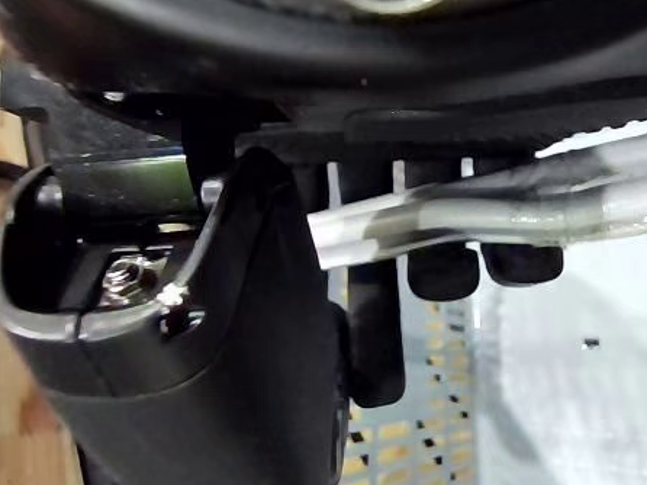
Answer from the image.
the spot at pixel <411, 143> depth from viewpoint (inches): 3.2
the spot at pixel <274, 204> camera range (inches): 2.5
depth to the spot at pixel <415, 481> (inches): 12.6
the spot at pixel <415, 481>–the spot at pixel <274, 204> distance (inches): 12.6
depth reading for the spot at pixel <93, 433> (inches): 2.3
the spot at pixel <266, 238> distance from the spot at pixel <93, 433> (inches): 1.3
